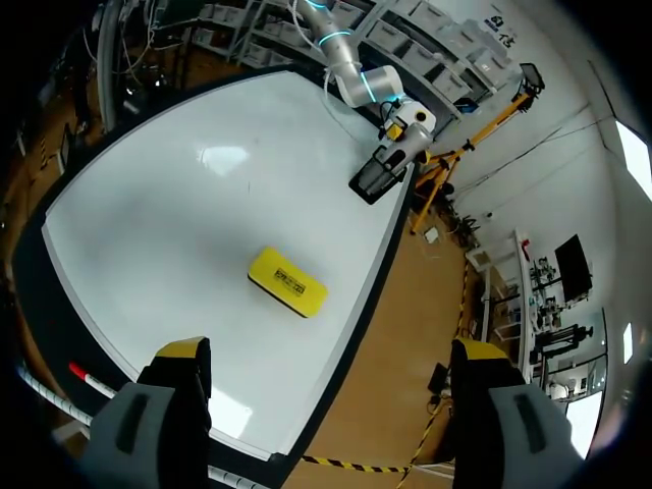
Compared with the holder at <373, 176>, is the eraser at <288, 282> farther from the camera?
no
Compared with pixel <211, 212>, is pixel <380, 351> farther from the camera?
yes
Compared with pixel <218, 307>, is pixel <478, 356> farther from the camera?
no
